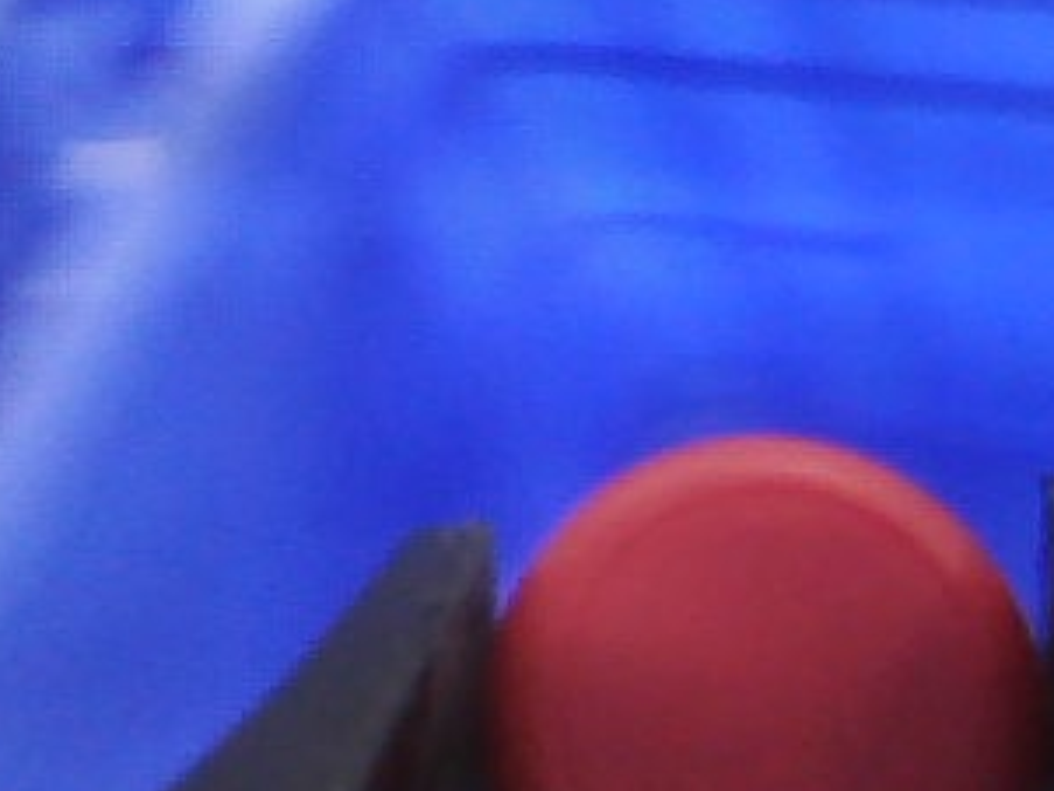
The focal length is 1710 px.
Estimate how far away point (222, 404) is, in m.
0.24
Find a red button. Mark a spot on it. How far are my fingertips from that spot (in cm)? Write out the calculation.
Where the fingertips would meet: at (770, 642), depth ≈ 11.7 cm
Red button: at (772, 729), depth ≈ 10.1 cm
Ahead = object depth - fingertip depth = 10.1 - 11.7 = -1.6 cm
Right of the fingertips ≈ 0.0 cm
Down from the fingertips ≈ 0.1 cm
Straight-line distance = √(ahead² + right² + down²) = √((-1.6)² + 0.0² + 0.1²) = 1.6 cm
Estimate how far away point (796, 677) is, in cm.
10.3
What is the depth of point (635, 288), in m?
0.33
